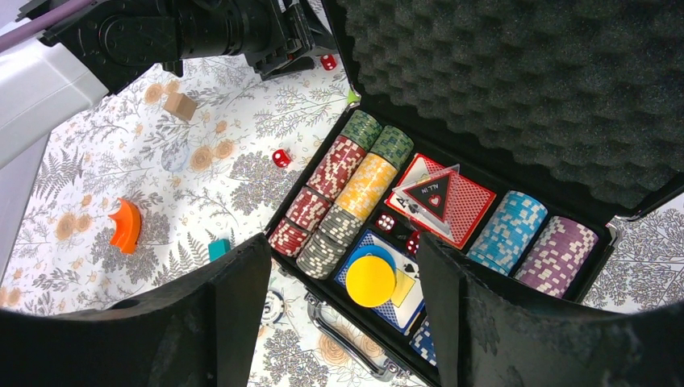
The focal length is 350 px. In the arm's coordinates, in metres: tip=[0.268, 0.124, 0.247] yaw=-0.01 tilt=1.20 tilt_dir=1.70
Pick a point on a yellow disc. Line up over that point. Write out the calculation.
Yellow disc: pixel (371, 278)
Spot straight below the gripper: (423, 279)
Error right in the picture ≈ -0.046 m
Error up in the picture ≈ 0.000 m
Picture right, in the arm's axes = (cos(yaw), sin(yaw)) = (cos(-0.01), sin(-0.01)) = (1.000, -0.010)
Picture up, in the arm's axes = (-sin(yaw), cos(yaw)) = (0.010, 1.000)
Move = error right × picture right + error up × picture up = -0.046 × (1.000, -0.010) + 0.000 × (0.010, 1.000) = (-0.046, 0.000) m
New position = tip + move = (0.268, 0.124) + (-0.046, 0.000) = (0.222, 0.124) m
Distance to move = √((-0.046)² + 0.000²) = 0.046 m
Lined up before moving (within 0.02 m)? 0.046 ≥ 0.02, so no
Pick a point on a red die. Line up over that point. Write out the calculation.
Red die: pixel (281, 157)
Spot straight below the gripper: (423, 279)
Error right in the picture ≈ -0.169 m
Error up in the picture ≈ 0.157 m
Picture right, in the arm's axes = (cos(yaw), sin(yaw)) = (cos(-0.01), sin(-0.01)) = (1.000, -0.010)
Picture up, in the arm's axes = (-sin(yaw), cos(yaw)) = (0.010, 1.000)
Move = error right × picture right + error up × picture up = -0.169 × (1.000, -0.010) + 0.157 × (0.010, 1.000) = (-0.167, 0.159) m
New position = tip + move = (0.268, 0.124) + (-0.167, 0.159) = (0.101, 0.283) m
Distance to move = √((-0.167)² + 0.159²) = 0.231 m
Lined up before moving (within 0.02 m)? 0.231 ≥ 0.02, so no
